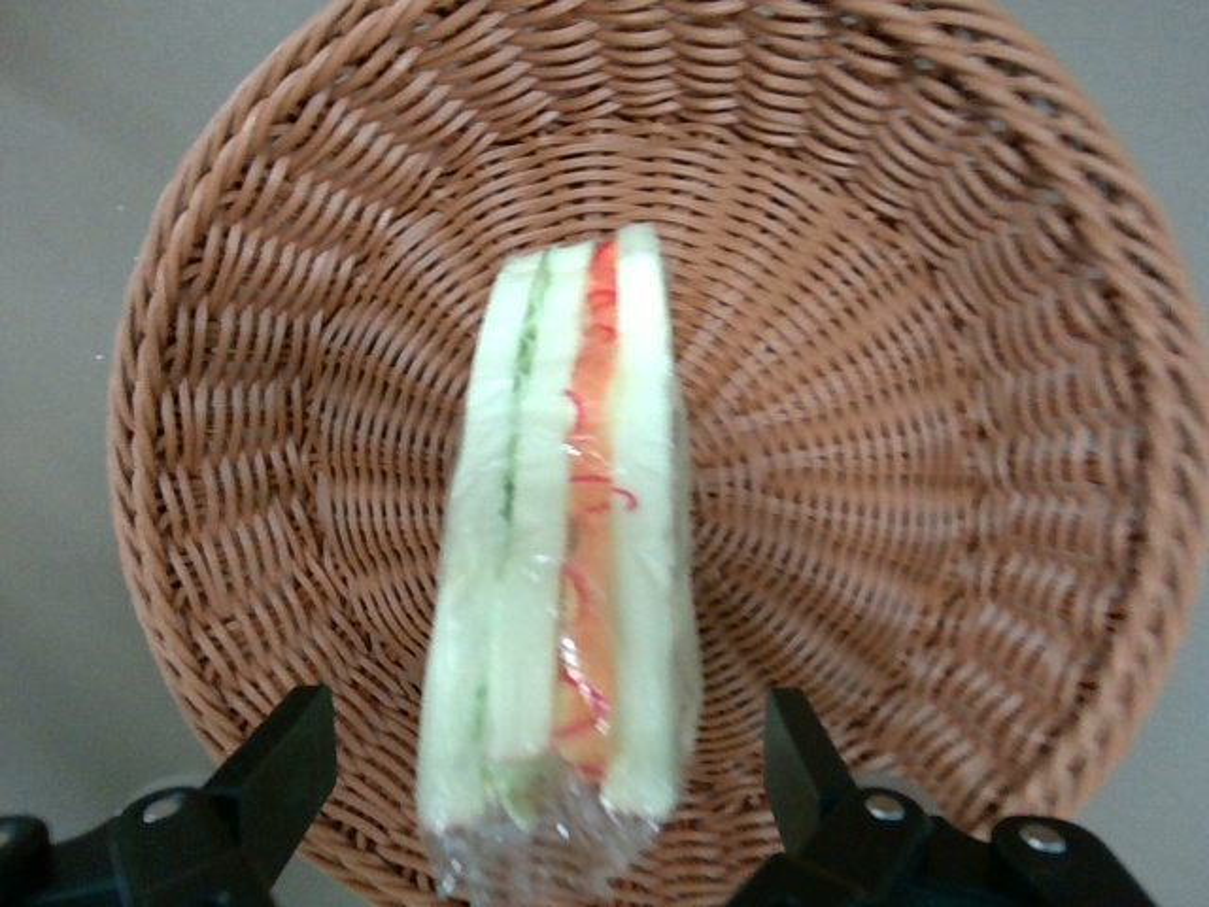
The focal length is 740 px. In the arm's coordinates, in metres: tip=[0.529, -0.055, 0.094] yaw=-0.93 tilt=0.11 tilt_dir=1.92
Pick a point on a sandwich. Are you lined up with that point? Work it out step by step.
Sandwich: at (561, 567)
Going straight down, the gripper lands at: (555, 697)
Gap right in the image ≈ 0.004 m
Gap up in the image ≈ 0.034 m
Image right, in the arm's axes = (cos(yaw), sin(yaw)) = (cos(-0.93), sin(-0.93)) = (0.598, -0.802)
Image up, in the arm's axes = (-sin(yaw), cos(yaw)) = (0.802, 0.598)
Move = gap right * image right + gap up * image up = 0.004 * (0.598, -0.802) + 0.034 * (0.802, 0.598) = (0.030, 0.017) m
New position = tip + move = (0.529, -0.055) + (0.030, 0.017) = (0.559, -0.038) m
Length of the move = sqrt(0.030^2 + 0.017^2) = 0.034 m
Lined up (within 0.02 m)? 0.034 >= 0.02, so no
